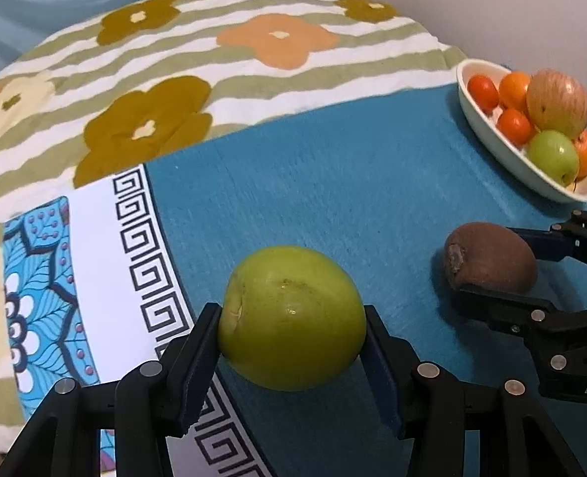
The camera is separated from the point at 339,17 by 708 millimeters.
Taking depth into account, the point at 341,160 and the point at 339,17 are 774 millimeters apart.
The distance of the point at 97,266 from the point at 276,404 is about 126 millimeters.
Seen from the camera, the point at 97,266 lies at a depth of 154 millimeters.
Going straight from the point at 529,95 to the point at 332,397 covers 300 millimeters.
Along the viewing axis, the point at 408,21 lies beyond the point at 529,95 by 489 millimeters.
Measured from the camera, the point at 341,160 is 208 millimeters away.
